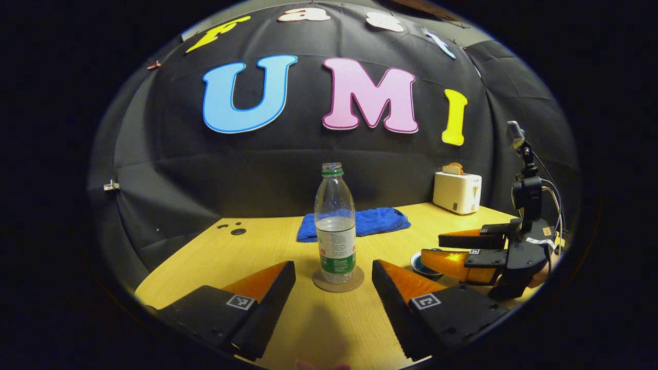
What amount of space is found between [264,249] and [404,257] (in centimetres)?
31.6

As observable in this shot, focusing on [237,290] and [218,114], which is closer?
[237,290]

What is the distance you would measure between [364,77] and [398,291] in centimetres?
58.4

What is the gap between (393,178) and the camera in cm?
56.3

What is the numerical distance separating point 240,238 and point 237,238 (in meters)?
0.01

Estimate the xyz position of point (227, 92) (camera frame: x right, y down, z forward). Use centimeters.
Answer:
(-32.7, -33.8, 35.0)

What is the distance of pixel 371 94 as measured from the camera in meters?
0.44

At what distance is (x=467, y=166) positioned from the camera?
1.959ft

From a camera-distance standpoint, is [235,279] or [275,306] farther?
[235,279]

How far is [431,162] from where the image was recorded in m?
0.57

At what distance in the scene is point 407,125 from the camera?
492 mm

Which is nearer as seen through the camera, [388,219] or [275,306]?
[275,306]

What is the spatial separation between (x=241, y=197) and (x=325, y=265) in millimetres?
415

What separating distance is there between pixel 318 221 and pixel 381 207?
43.4cm

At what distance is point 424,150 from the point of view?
54.3 cm

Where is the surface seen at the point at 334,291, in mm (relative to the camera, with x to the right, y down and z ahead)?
(3, 181, 211)

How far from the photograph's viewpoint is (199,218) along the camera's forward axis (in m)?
0.49

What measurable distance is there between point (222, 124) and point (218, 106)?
77 mm

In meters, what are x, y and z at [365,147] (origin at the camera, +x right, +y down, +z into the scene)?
(0.101, -0.145, 0.502)

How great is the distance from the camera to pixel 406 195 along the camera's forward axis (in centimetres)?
60.4

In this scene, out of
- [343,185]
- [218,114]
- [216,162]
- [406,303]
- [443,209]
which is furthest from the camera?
[443,209]

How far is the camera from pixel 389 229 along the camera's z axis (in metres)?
0.42

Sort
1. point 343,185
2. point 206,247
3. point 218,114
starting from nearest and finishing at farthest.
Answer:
1. point 343,185
2. point 206,247
3. point 218,114
